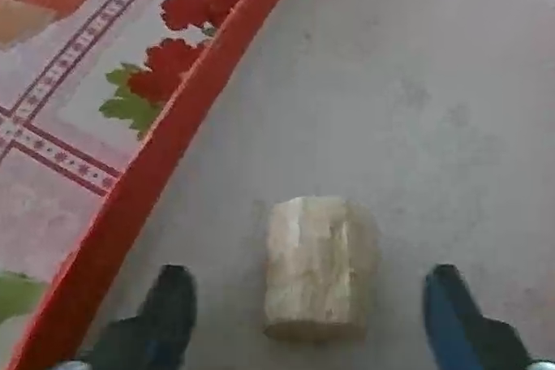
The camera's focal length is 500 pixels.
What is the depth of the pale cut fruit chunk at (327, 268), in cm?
12.1
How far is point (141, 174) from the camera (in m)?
0.127
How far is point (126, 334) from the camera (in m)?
0.085
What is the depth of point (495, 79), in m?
0.198
